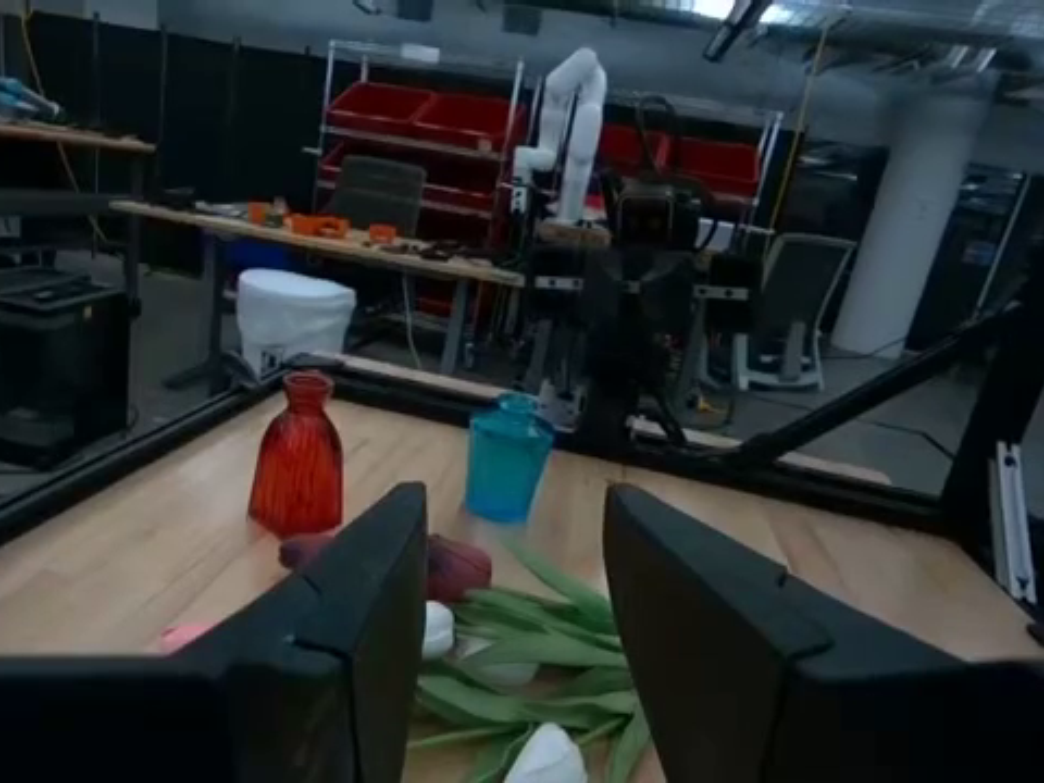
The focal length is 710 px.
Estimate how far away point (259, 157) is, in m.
4.227
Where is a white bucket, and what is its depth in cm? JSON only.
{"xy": [294, 312], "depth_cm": 257.9}
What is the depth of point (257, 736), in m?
0.038
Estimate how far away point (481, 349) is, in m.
3.787
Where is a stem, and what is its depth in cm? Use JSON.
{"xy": [464, 736], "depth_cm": 34.5}
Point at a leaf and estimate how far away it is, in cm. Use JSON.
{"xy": [634, 740], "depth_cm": 35.8}
